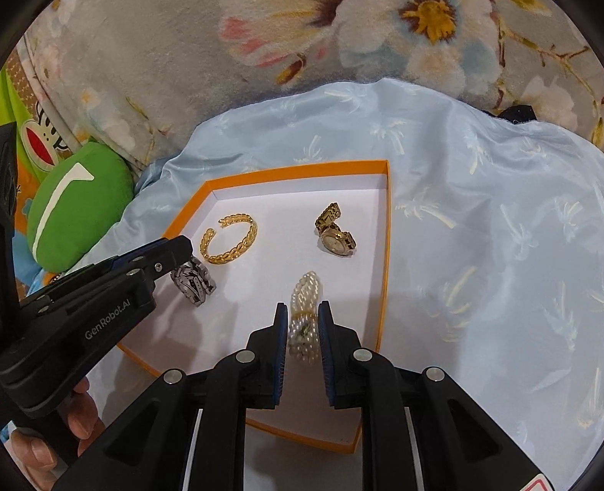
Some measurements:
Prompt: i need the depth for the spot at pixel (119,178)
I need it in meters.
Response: 0.392 meters

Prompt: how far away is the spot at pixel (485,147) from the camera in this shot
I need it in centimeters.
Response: 16.3 centimeters

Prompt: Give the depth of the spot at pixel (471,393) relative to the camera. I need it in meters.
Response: 0.082 meters

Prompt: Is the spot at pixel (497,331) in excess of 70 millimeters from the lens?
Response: yes

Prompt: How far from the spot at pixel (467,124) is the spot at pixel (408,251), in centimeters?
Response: 15.3 centimeters

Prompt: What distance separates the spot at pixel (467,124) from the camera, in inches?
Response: 6.7 inches

